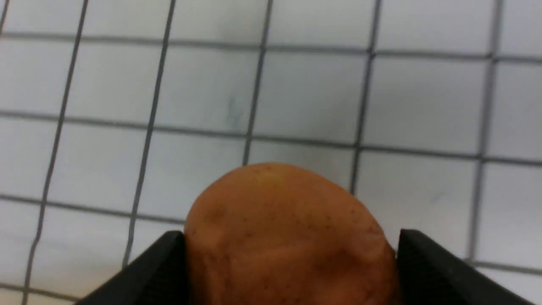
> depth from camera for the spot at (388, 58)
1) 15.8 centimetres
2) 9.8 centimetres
1)
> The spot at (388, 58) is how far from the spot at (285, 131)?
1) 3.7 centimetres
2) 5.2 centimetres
2)
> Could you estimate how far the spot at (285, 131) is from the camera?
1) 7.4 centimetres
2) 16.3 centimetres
2)
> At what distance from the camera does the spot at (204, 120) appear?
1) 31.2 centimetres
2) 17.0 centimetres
2)
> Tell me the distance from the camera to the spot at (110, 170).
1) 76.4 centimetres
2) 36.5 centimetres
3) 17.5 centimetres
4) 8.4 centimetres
3)
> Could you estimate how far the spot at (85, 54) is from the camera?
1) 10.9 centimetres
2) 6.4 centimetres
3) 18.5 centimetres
3)
